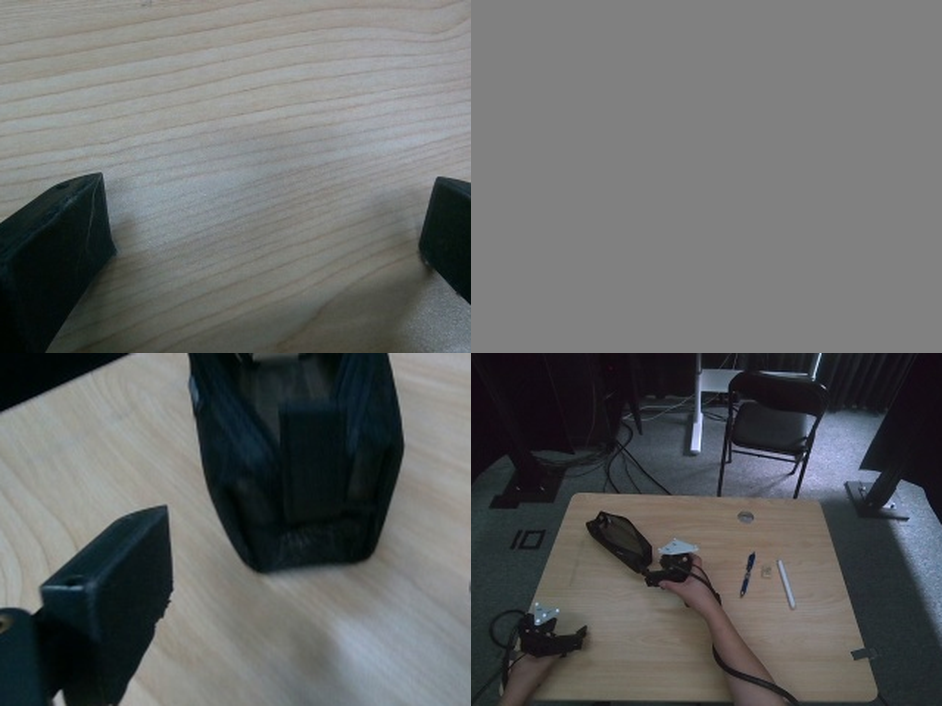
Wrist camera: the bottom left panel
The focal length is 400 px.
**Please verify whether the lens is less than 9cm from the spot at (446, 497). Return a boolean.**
False

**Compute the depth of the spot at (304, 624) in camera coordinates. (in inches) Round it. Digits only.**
6

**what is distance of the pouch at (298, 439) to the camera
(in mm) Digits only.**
118

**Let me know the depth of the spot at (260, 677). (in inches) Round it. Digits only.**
6

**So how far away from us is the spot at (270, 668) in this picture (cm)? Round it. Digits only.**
14

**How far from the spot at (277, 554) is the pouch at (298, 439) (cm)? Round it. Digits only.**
6

